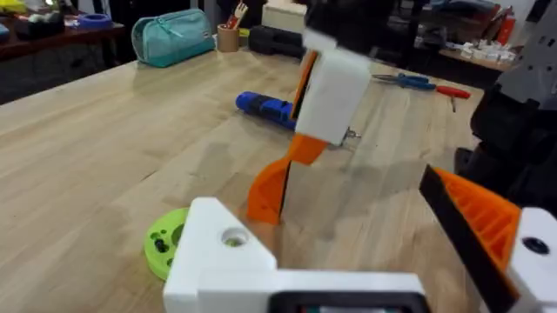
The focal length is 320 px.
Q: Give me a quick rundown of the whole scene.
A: A light wood table fills most of the view, with white and orange gripper parts up close and a round green piece near them. Farther back there's a blue cylindrical object, a teal zip pouch, a cup of thin sticks or brushes and some hand tools. The background is a cluttered workshop area with more benches.
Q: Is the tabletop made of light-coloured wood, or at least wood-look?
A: Yes, light wood look.
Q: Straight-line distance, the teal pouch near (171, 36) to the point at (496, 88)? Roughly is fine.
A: Around 64 cm.
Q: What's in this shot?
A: A wrist-camera view of a wooden workbench with white, orange and black gripper parts in the foreground and a few tools and supplies on the table.
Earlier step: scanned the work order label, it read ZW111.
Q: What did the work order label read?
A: The work order label read ZW111.
